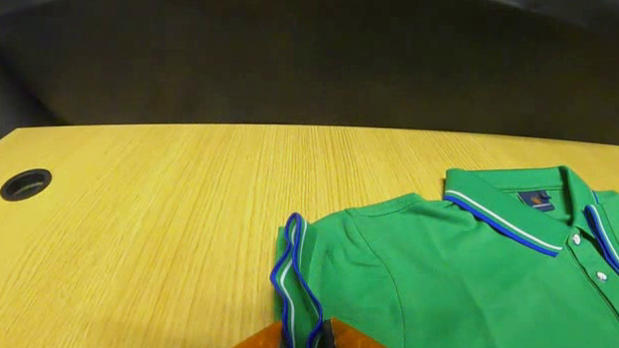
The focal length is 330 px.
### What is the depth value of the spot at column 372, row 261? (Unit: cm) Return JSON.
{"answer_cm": 19.9}

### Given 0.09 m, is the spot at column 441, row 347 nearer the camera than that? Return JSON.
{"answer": false}

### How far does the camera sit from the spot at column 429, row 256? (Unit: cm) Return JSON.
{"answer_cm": 20.2}

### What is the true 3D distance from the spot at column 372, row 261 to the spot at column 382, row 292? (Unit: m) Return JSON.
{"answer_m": 0.026}

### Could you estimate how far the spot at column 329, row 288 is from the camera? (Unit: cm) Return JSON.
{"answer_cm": 18.0}

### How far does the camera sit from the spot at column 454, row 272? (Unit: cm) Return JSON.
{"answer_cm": 19.1}

